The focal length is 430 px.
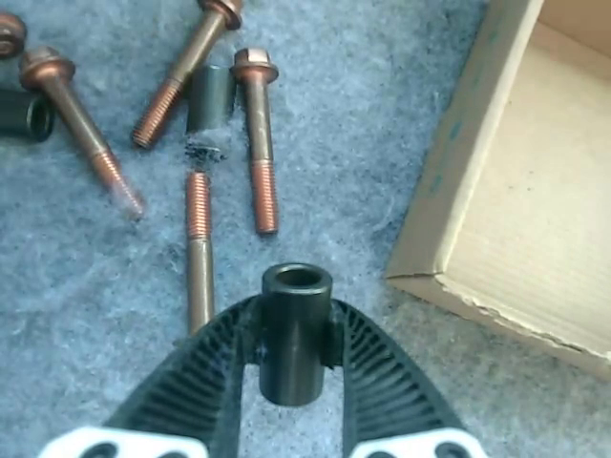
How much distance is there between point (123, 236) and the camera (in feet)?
0.554

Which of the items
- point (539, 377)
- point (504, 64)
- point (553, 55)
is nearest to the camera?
point (504, 64)

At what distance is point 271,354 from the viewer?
118mm

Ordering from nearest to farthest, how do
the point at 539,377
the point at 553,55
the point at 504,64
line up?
the point at 504,64, the point at 539,377, the point at 553,55

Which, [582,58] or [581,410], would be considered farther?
[582,58]

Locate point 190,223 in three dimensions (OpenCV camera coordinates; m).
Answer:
(-0.049, -0.002, 0.169)

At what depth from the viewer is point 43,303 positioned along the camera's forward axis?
6.33 inches

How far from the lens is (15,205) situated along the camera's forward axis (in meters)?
0.165

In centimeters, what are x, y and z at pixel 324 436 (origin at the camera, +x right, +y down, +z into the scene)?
(0.3, 8.1, 16.8)

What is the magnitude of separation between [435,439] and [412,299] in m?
0.110

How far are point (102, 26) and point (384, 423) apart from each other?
188 millimetres

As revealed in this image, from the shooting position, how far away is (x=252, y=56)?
173 millimetres

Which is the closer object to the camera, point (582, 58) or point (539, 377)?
point (539, 377)

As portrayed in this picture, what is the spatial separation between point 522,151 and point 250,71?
128 mm

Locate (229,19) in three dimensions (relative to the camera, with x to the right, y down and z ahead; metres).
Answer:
(-0.036, -0.088, 0.182)

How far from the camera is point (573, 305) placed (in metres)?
0.193

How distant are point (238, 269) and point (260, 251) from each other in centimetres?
1.1

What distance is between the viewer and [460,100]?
18.2 centimetres

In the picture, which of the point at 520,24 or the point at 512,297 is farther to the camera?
the point at 512,297

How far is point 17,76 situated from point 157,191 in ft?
0.237

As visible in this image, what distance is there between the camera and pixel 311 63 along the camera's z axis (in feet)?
0.635

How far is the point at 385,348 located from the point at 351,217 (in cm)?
9.0

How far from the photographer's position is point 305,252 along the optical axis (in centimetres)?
17.9
